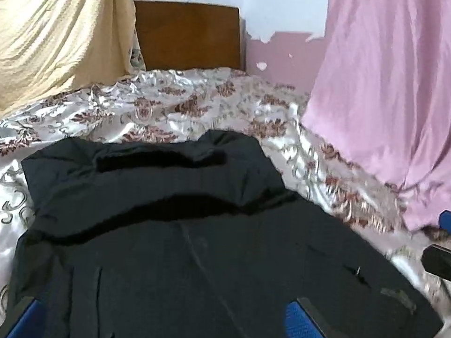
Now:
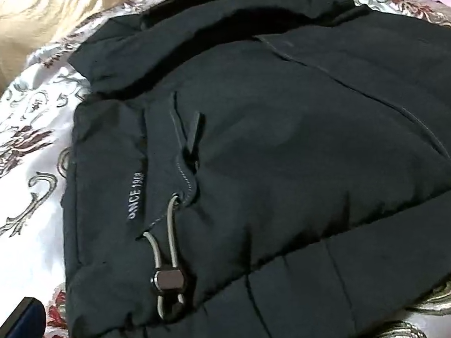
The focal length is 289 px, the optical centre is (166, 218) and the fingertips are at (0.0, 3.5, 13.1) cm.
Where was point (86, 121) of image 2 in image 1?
[26, 273]
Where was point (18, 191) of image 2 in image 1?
out of view
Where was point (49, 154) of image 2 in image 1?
out of view
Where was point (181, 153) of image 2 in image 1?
out of view
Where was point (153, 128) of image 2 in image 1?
[76, 307]
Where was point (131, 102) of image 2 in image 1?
[64, 255]
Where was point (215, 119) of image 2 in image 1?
out of view
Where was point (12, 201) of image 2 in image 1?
out of view
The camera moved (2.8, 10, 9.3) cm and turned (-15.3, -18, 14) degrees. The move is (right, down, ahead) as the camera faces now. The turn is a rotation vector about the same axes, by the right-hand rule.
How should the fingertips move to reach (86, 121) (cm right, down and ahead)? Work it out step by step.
Same point in image 1: (26, 273)
Lens distortion: too large to triangulate
Estimated depth ≈ 27.8 cm
Right of the camera ≈ -8.2 cm
Down from the camera ≈ -10.0 cm
From the fingertips = (right, down, depth) − fingertips = (-8.2, -10.0, 27.8) − (0.0, 3.5, 13.1) = (-8.2, -13.5, 14.7) cm
Would the fingertips close on that exact spot? no
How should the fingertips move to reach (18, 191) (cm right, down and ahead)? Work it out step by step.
Same point in image 1: out of view, so can't triangulate
Estimated depth ≈ 24.3 cm
Right of the camera ≈ -13.8 cm
Down from the camera ≈ -2.5 cm
From the fingertips = (right, down, depth) − fingertips = (-13.8, -2.5, 24.3) − (0.0, 3.5, 13.1) = (-13.8, -6.0, 11.2) cm
Would the fingertips close on that exact spot? no
